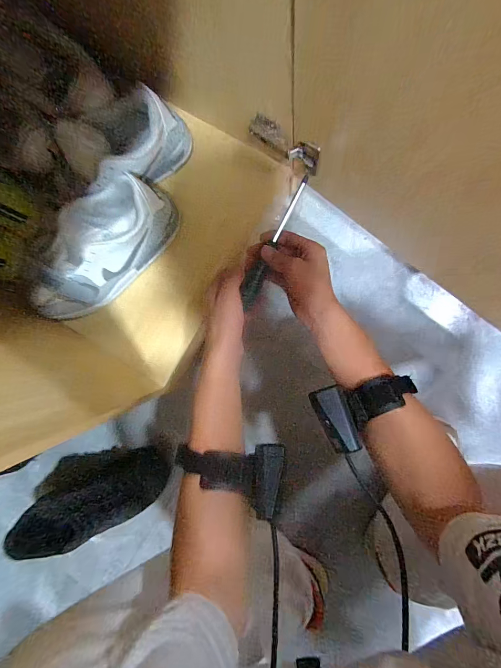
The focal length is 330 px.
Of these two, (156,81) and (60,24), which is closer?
(60,24)

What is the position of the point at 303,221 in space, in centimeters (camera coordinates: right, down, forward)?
(9.3, -19.7, 57.7)

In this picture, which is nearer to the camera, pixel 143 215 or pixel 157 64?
pixel 143 215

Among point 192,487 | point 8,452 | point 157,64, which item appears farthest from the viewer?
point 157,64

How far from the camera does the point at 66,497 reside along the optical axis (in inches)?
22.72

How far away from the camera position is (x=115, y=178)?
0.433 m

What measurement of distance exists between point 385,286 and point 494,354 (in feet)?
0.671

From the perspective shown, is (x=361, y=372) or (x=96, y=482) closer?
(x=361, y=372)

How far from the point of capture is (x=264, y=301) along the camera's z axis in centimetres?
57.5

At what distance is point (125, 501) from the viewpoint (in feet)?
1.985

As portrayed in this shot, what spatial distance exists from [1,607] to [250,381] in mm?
662

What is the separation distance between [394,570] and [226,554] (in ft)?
1.019

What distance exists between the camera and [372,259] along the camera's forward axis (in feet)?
1.859

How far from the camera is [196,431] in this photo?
0.338 m

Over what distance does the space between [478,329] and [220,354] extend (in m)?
0.448

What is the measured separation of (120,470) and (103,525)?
0.305 feet

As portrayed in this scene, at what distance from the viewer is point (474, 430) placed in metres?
0.551

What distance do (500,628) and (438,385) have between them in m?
0.412

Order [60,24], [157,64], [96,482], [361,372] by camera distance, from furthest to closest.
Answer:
[96,482]
[157,64]
[60,24]
[361,372]

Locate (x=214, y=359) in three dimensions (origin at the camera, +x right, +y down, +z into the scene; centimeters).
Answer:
(-4.0, 2.9, 36.5)

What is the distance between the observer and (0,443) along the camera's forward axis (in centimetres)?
24.5

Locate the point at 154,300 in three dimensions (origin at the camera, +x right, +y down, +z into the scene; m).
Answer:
(-0.150, -0.053, 0.511)

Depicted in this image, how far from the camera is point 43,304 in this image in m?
0.467
